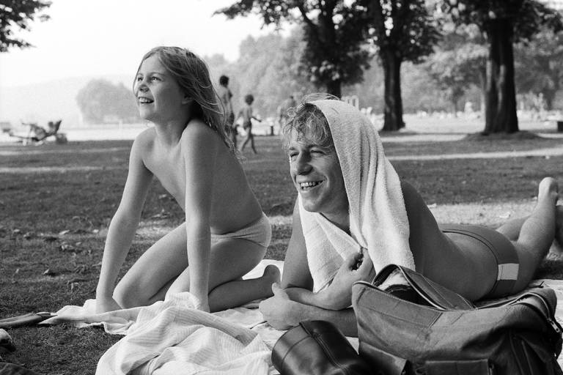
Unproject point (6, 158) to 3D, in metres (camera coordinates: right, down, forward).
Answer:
(-7.96, -0.84, 21.17)

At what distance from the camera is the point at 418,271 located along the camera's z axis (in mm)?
3492

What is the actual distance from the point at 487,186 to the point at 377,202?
7.63m

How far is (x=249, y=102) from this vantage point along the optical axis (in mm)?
21516

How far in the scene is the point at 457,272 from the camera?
153 inches

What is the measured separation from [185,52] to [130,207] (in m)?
1.01

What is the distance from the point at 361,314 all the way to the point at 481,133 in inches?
847

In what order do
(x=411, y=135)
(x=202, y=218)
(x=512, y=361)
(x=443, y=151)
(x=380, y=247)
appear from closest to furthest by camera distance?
(x=512, y=361) < (x=380, y=247) < (x=202, y=218) < (x=443, y=151) < (x=411, y=135)

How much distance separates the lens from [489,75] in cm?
2359

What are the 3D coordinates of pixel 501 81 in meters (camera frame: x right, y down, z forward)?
(6.85, -3.30, 22.72)

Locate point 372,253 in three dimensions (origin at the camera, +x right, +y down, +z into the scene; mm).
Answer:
(419, 307, 3375)

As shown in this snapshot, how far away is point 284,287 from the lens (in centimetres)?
403

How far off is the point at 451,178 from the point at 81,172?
7588 millimetres

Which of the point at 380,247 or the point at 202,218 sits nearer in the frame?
the point at 380,247

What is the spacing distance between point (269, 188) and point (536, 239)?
6.38 meters

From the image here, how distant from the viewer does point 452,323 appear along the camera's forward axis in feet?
8.42

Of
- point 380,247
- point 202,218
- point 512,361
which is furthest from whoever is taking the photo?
point 202,218

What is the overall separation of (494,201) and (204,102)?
18.7 ft

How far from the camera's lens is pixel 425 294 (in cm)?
281

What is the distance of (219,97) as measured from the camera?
4594mm

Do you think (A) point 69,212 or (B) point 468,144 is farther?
(B) point 468,144

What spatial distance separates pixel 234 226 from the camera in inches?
185
